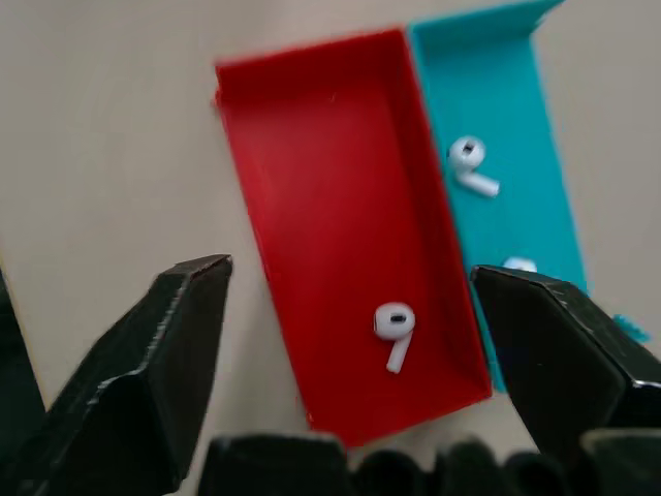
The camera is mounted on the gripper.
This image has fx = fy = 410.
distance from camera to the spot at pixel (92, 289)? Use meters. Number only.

0.153

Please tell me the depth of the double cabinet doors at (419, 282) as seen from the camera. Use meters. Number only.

Double cabinet doors not visible

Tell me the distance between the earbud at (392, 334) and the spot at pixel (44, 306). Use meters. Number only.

0.135

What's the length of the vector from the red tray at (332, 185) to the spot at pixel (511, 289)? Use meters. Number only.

0.104

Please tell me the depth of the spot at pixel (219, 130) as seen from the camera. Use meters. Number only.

0.161

